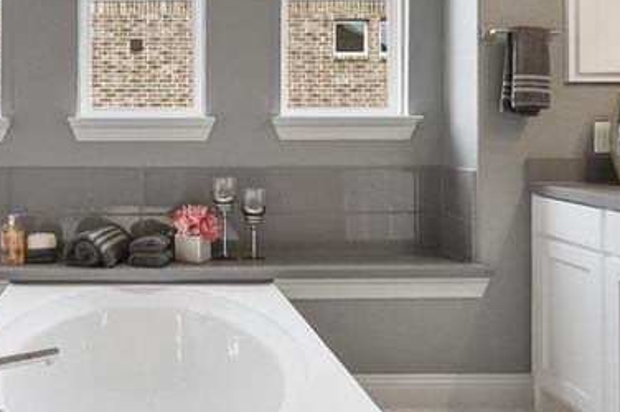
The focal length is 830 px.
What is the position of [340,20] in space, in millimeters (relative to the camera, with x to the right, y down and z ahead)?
(122, -790, 3579)

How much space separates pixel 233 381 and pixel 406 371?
1.08 m

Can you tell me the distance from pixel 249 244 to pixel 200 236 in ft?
1.00

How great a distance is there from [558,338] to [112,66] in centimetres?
197

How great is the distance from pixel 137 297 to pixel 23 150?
912 millimetres

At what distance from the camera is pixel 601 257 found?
2.95 metres

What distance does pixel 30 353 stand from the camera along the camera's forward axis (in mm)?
1726

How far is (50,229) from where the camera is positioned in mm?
3333

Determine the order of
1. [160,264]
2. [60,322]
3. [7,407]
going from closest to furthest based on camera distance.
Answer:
[7,407]
[60,322]
[160,264]

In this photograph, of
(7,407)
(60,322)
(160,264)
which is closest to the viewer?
(7,407)

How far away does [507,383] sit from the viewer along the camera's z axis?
350cm

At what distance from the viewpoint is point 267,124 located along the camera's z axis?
11.4 ft

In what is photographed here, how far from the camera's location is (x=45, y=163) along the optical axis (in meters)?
3.32

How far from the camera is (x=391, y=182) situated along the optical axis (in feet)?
11.9

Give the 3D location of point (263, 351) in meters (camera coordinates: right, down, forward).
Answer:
(-0.14, 0.41, 2.44)

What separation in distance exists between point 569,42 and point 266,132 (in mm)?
1203

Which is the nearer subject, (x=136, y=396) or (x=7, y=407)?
(x=7, y=407)

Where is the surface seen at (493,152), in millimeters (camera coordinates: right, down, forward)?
(678, -215, 3390)

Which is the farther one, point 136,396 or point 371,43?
point 371,43

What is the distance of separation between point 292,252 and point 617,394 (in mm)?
1245

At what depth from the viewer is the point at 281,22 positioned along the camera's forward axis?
3480 millimetres

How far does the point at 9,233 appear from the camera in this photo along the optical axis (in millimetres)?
3092

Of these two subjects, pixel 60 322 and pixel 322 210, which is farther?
pixel 322 210
